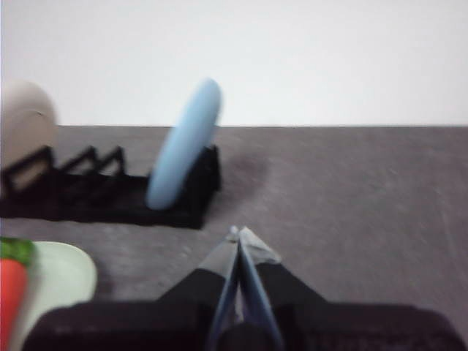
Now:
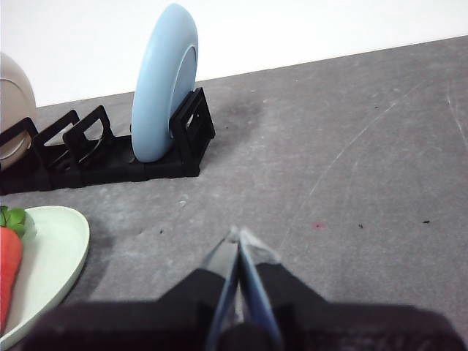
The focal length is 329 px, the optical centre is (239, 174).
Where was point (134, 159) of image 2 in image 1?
[144, 205]
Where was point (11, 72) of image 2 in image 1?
[40, 103]
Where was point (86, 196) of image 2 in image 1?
[92, 233]
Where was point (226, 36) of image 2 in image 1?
[242, 91]
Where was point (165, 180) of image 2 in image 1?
[169, 229]
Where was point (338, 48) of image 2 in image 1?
[344, 118]
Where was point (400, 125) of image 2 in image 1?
[393, 209]
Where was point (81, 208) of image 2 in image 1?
[85, 245]
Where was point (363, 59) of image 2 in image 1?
[365, 133]
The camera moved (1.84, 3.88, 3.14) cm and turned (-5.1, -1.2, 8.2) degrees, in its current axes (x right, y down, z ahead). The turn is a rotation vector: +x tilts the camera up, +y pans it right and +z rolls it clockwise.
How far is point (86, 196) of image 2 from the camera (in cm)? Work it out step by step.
In image 1: (92, 233)
Lens distortion: small
Without the rotation = (92, 233) rotated by (5.1, 1.2, -8.2) degrees = (110, 222)
Parallax in y = 222 - 196 = 26 px
Pixels from centre = 222 - 174 = 48 px
Depth = (focal length · move down - pixels from centre · move ahead) / parallax = (329 · 3.88 - 48 · 3.14) / 26 = (1276.52 - 150.72) / 26 = 1125.8 / 26 = 43.3 cm
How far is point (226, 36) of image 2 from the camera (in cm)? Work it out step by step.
In image 1: (242, 91)
Lens distortion: small
Without the rotation = (242, 91) rotated by (5.1, 1.2, -8.2) degrees = (235, 59)
Parallax in y = 59 - 36 = 23 px
Pixels from centre = 59 - 174 = -115 px
Depth = (focal length · move down - pixels from centre · move ahead) / parallax = (329 · 3.88 - (-115) · 3.14) / 23 = (1276.52 - (-361.1)) / 23 = 1637.62 / 23 = 71.2 cm
